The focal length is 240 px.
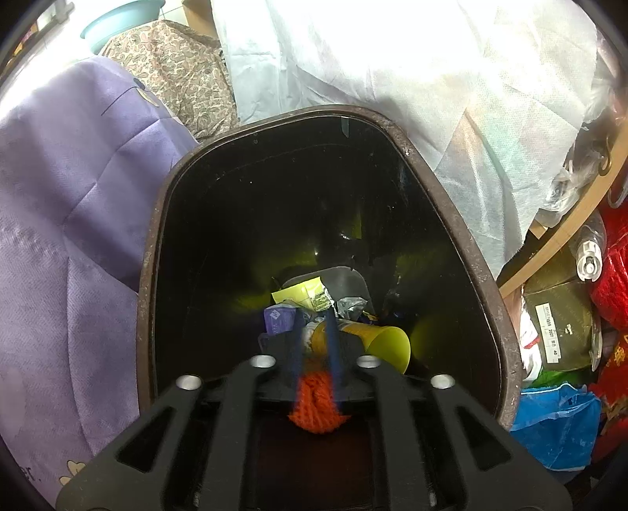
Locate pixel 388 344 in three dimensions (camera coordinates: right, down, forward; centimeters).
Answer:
(7.3, 8.8, 21.9)

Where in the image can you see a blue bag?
[557, 425]

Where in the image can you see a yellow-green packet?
[302,293]

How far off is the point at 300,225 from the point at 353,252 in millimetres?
113

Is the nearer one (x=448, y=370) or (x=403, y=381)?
(x=403, y=381)

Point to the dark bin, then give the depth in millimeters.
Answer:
[455, 220], 121 millimeters

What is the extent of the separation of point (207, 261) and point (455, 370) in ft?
0.78

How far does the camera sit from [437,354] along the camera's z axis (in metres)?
0.16

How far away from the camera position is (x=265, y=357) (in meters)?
0.08

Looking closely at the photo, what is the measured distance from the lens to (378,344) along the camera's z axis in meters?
0.21

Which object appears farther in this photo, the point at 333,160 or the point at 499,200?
the point at 333,160

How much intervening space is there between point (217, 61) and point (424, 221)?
0.88 metres

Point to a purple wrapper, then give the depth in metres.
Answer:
(279,318), 0.341 metres

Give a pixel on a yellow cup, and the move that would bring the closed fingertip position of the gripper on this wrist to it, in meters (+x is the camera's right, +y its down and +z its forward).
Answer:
(377,342), offset (0.059, 0.047, 0.086)

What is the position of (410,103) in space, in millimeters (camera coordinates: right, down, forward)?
(68, -106, 137)

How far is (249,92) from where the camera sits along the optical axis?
42.3 centimetres

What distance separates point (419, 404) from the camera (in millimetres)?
62

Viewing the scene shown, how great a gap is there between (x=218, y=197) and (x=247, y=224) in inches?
2.48

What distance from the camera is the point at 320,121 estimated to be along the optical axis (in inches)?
7.87

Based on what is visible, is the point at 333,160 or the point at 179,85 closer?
the point at 333,160

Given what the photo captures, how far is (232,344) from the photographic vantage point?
238 mm

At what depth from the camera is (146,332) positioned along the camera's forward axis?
0.12 meters

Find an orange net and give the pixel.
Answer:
(316, 405)
